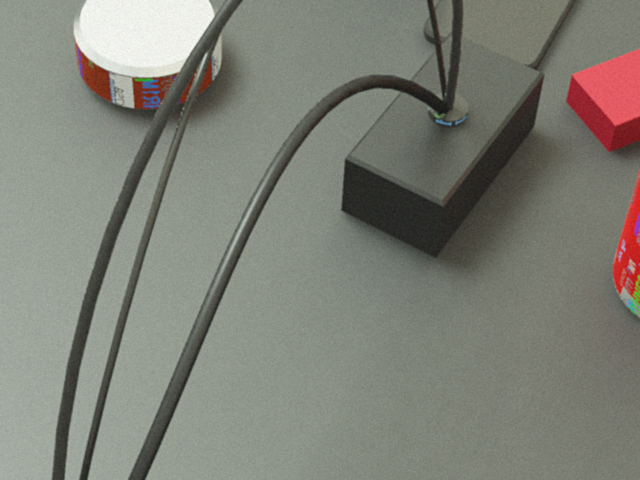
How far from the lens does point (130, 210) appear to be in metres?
0.92

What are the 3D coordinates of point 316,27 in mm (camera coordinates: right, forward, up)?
(-2, 1011, 129)

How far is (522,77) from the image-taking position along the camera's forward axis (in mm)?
924

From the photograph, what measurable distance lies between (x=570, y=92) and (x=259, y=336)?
24.7cm

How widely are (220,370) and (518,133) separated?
0.22 metres

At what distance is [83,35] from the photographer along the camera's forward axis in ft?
3.12

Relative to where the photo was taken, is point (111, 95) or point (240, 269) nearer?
point (240, 269)

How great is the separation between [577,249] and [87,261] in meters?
0.27

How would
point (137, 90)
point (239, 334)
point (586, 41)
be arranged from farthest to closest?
1. point (586, 41)
2. point (137, 90)
3. point (239, 334)

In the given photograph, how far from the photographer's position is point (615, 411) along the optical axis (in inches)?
33.26

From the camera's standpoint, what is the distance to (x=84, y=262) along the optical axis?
2.927ft

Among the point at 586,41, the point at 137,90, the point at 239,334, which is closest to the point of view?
the point at 239,334

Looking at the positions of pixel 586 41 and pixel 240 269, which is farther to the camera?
pixel 586 41

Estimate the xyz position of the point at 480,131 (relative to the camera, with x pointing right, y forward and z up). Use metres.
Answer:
(0.087, 0.898, 0.059)

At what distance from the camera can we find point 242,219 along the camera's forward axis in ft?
2.39

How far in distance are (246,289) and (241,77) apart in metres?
0.16

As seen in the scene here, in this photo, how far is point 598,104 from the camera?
0.95 metres

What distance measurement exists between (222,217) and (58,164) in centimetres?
10.0

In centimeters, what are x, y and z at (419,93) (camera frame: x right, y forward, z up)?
(5.2, 86.6, 7.6)

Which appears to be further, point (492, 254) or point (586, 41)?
point (586, 41)

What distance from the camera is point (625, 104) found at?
3.110 feet

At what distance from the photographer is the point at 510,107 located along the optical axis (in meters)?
0.91

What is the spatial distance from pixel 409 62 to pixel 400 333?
19.9 centimetres
